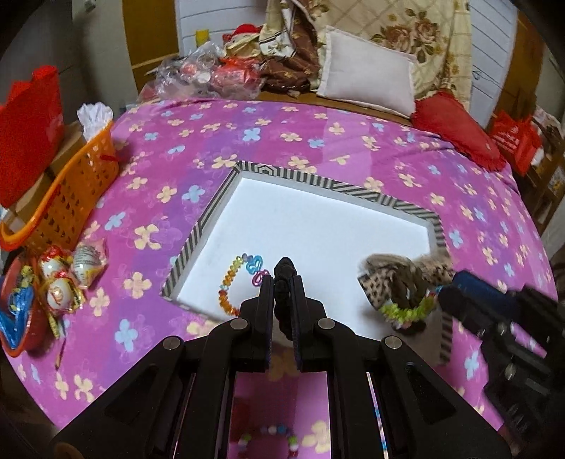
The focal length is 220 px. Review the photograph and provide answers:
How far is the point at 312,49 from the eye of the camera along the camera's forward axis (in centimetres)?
61.9

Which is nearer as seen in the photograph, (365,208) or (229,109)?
(365,208)

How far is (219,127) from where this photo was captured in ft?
1.497

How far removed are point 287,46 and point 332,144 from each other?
1.836ft

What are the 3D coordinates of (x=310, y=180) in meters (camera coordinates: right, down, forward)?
(0.045, -0.074, 0.312)

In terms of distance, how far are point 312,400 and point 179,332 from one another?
0.163m

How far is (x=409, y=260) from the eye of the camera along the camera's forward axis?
0.233m

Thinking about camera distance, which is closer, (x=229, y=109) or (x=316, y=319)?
(x=316, y=319)

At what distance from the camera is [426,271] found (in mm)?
224

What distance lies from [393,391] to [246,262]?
0.743 ft

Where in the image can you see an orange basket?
(70, 190)

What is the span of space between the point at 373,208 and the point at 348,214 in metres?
0.044

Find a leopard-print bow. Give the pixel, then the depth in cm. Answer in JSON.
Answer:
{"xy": [399, 279], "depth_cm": 22.2}

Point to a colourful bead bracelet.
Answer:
(233, 282)

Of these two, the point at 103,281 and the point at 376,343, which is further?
the point at 103,281

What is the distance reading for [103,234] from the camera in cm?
27.3

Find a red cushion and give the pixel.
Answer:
(459, 130)

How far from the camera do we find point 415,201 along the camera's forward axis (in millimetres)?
342

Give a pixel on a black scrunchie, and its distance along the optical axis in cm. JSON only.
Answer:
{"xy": [284, 270], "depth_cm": 12.3}

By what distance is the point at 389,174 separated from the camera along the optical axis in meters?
0.379

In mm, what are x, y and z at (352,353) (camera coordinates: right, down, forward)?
(24, 41, 62)

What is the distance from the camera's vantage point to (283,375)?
0.189 m
